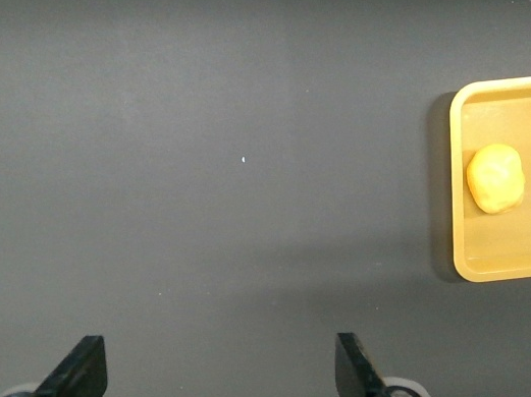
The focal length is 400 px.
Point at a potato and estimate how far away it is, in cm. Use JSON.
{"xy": [494, 176], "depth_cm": 48.5}
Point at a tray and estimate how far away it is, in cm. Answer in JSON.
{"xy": [461, 181], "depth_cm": 51.1}
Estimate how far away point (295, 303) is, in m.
0.560
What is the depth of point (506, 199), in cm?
49.0
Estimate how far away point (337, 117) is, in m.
0.525
